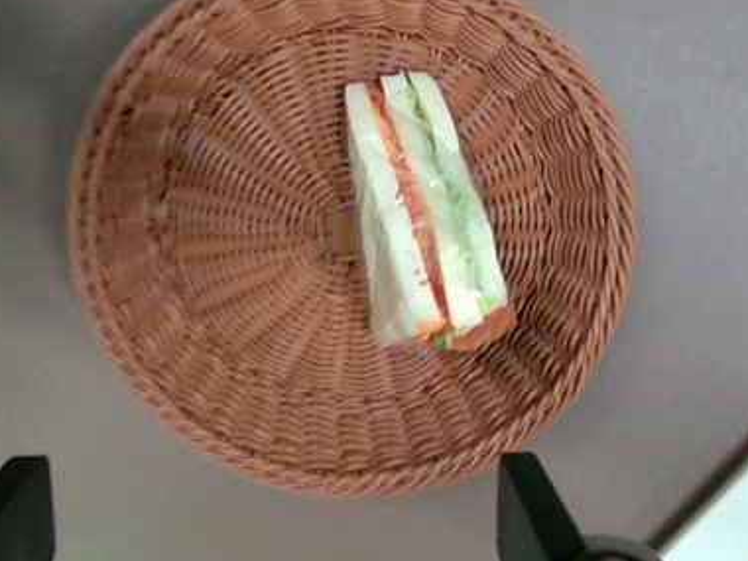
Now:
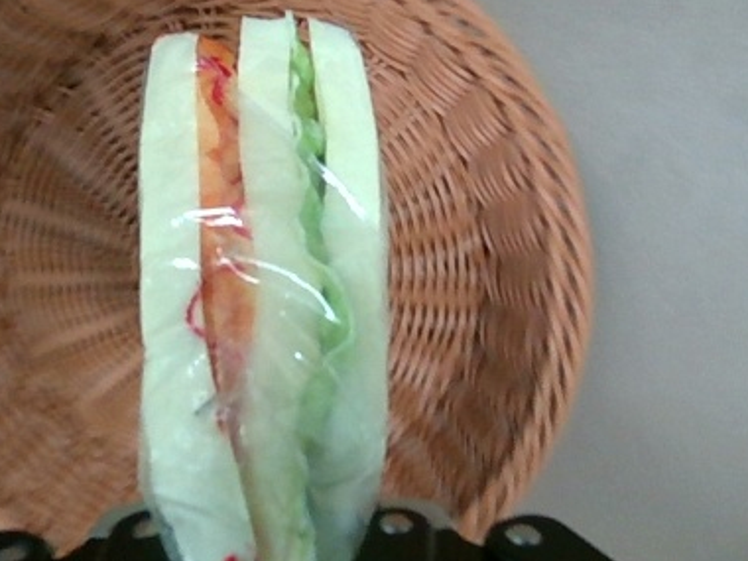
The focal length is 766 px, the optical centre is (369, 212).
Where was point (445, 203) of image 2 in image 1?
[518, 164]
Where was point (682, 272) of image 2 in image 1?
[691, 203]
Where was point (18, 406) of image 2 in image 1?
[192, 347]
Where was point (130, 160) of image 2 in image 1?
[275, 150]
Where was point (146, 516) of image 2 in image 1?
on the gripper
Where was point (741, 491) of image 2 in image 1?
[742, 363]
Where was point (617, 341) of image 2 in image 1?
[646, 258]
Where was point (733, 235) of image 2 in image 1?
[727, 172]
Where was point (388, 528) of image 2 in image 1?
on the gripper
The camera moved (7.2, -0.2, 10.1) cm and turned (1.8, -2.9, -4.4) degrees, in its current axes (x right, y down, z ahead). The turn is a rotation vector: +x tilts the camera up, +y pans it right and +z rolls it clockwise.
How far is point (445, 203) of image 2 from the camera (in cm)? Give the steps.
Match in image 1: (518, 164)
Lens distortion: small
Without the rotation = (518, 164) rotated by (-1.8, 2.9, 4.4) degrees = (561, 201)
Parallax in x = 561 - 445 = 116 px
Pixels from centre = 561 - 369 = 192 px
Depth = (focal length × move right - pixels from centre × move ahead) / parallax = (766 × 7.2 - 192 × 10.1) / 116 = (5515.2 - 1939.2) / 116 = 3576 / 116 = 30.8 cm
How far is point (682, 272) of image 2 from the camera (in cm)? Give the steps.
Match in image 1: (691, 203)
Lens distortion: small
Without the rotation = (691, 203) rotated by (-1.8, 2.9, 4.4) degrees = (737, 254)
Parallax in x = 737 - 682 = 55 px
Pixels from centre = 737 - 369 = 368 px
Depth = (focal length × move right - pixels from centre × move ahead) / parallax = (766 × 7.2 - 368 × 10.1) / 55 = (5515.2 - 3716.8) / 55 = 1798.4 / 55 = 32.7 cm
